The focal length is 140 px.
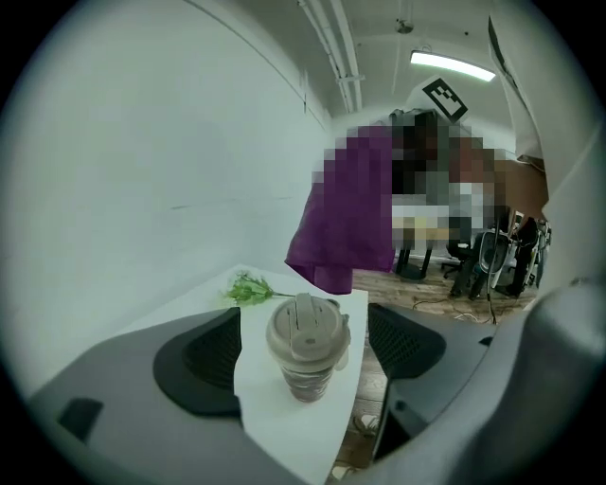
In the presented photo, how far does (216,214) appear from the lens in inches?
22.95

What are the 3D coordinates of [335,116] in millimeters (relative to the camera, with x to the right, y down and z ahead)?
(587, -2208, 2079)

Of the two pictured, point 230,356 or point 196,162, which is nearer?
point 230,356

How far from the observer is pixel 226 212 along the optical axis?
2.074ft

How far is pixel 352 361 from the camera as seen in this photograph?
234 millimetres

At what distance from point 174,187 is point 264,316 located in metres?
0.545

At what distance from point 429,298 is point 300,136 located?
6.883 feet

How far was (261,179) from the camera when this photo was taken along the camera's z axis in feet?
2.729

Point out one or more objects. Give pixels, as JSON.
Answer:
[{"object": "cup", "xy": [306, 346]}]

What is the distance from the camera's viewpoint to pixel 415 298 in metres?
1.176

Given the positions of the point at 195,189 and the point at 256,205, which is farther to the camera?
the point at 256,205

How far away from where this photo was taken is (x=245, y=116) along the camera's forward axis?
62.5 centimetres

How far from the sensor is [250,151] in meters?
0.711

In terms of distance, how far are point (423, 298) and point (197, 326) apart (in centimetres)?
179.8

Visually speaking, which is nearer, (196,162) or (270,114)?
(196,162)

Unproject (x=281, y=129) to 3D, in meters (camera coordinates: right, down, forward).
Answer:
(-0.165, -0.846, 0.934)

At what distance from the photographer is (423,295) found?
3.958ft

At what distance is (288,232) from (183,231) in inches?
31.62
